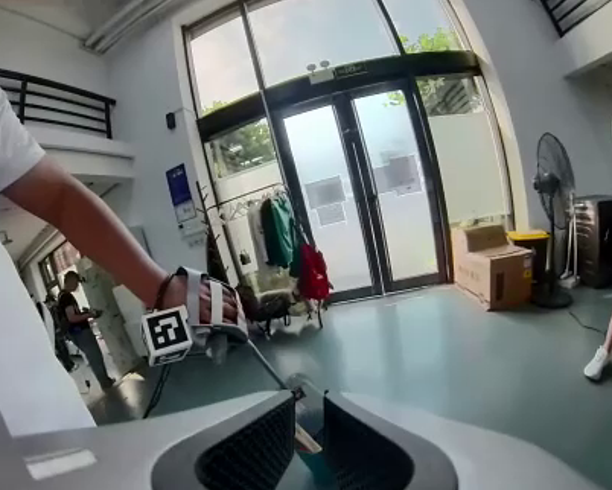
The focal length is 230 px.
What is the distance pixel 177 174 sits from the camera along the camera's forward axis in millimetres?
2522

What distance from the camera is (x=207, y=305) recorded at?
0.350 meters

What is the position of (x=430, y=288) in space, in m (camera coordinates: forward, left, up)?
(2.448, -1.453, -0.477)

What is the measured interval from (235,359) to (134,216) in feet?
7.668

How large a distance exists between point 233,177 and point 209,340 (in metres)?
2.708

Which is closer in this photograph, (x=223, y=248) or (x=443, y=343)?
(x=443, y=343)

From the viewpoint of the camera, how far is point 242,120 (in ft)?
8.495

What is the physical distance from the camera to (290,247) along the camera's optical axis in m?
2.158

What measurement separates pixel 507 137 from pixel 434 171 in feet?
3.151

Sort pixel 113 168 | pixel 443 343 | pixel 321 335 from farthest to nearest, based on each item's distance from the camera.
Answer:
pixel 113 168 > pixel 321 335 > pixel 443 343

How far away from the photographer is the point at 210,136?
2692 mm

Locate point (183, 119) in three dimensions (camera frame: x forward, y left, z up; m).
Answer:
(2.424, 1.422, 1.507)

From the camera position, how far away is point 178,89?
2.384 meters

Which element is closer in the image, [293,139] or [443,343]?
[443,343]

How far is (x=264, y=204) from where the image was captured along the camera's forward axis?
2.197m

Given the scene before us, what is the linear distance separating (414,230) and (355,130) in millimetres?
1293

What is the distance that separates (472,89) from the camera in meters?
2.134

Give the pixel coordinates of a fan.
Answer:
(554, 212)
